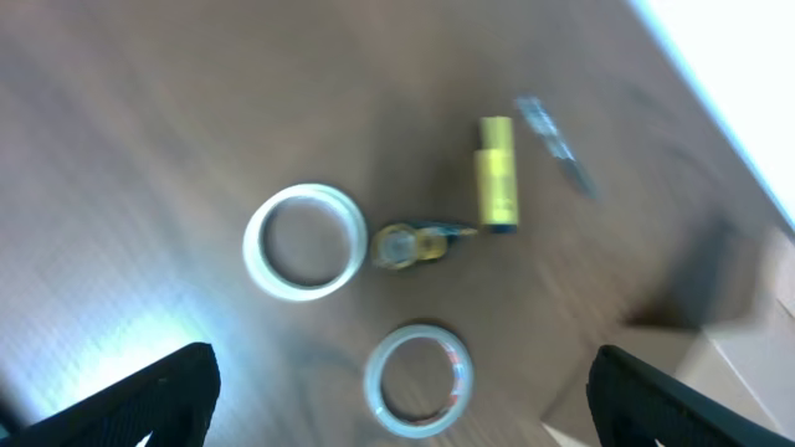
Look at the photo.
Does the end effector need a leftward or rightward shift to align with the yellow highlighter at pixel (495, 167)?
=> Right
If you want to line up with the white tape roll at pixel (426, 427), is it a left or a right move?
=> Right
How far does the arm still need to advance before the fingertips are even with the white tape roll at pixel (426, 427)?
=> Roughly 164 mm
How far forward until the jaws are level with the yellow highlighter at pixel (495, 167)?
=> Roughly 310 mm
